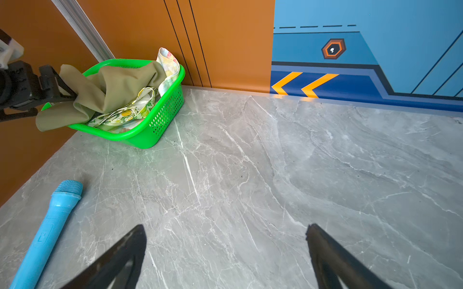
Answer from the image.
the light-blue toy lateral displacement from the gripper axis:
Left: 34 cm.
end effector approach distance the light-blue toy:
19 cm.
